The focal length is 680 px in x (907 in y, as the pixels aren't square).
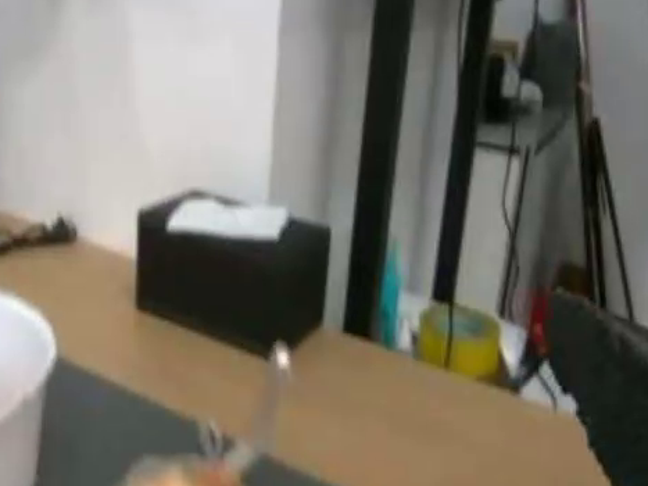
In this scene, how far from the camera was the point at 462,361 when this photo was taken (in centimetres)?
105.6

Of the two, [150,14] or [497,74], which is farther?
[497,74]

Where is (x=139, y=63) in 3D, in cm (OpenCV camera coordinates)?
(-25.4, -18.6, 91.6)

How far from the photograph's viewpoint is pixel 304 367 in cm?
74.9

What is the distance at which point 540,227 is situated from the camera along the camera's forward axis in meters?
2.554

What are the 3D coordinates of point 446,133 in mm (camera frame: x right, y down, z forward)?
(239, -162, 1434)

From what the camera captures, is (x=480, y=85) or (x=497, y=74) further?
(x=497, y=74)

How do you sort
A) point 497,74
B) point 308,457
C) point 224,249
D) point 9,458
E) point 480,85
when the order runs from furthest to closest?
point 497,74
point 480,85
point 224,249
point 308,457
point 9,458

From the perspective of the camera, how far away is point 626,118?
8.911 feet

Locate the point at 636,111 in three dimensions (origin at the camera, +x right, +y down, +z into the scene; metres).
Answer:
(1.117, -0.351, 2.701)

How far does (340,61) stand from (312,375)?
15.82 inches

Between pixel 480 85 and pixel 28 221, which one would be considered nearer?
pixel 28 221

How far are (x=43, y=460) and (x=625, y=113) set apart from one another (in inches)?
102.29

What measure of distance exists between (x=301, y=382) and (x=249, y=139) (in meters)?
0.268

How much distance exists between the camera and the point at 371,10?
3.446 feet

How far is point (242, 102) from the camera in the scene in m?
0.864

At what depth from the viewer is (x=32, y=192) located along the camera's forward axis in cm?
102.1

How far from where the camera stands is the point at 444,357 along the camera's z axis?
1052 mm

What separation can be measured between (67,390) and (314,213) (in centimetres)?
46.1

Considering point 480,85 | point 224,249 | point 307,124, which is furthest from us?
point 480,85

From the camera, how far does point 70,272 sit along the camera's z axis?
876 mm

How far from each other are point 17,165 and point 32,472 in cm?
66.3

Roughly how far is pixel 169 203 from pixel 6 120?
381mm
